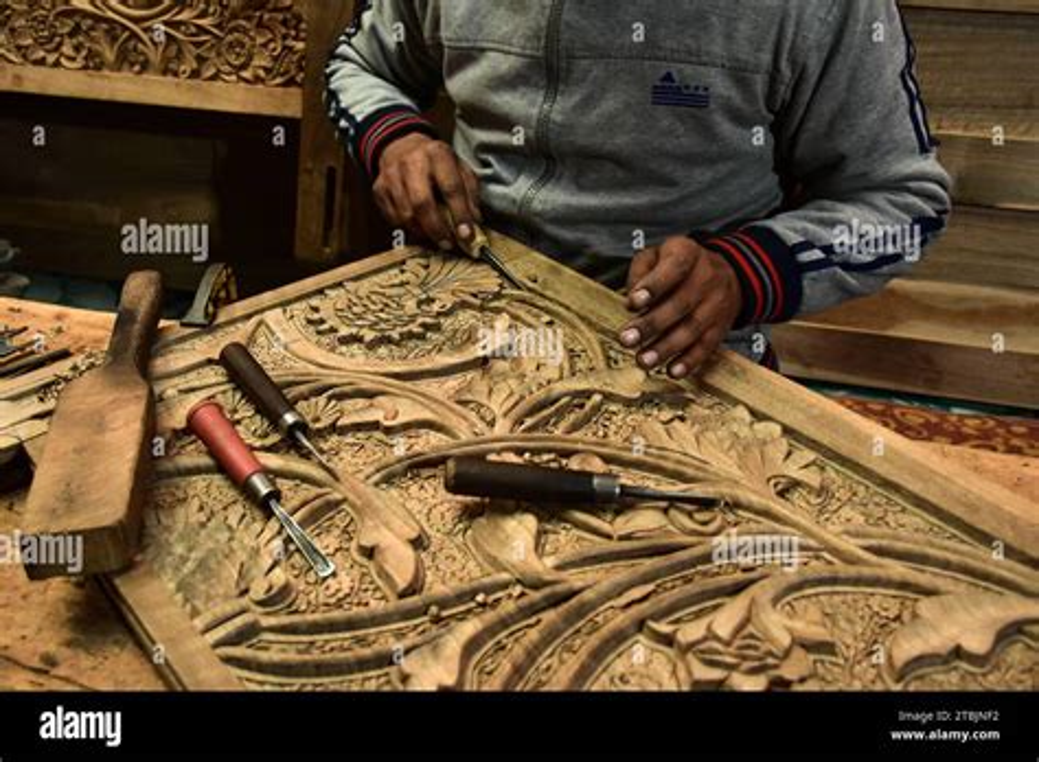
**Give me the range from the camera to the wooden handle tool at (99, 454).**
approximately 1.25 metres

**How far into the scene is the chisel at (551, 485), counting from the camera?**
approximately 1.27 metres

**What is the real-world size of the chisel at (551, 485) at its longest?**
approximately 0.23 metres

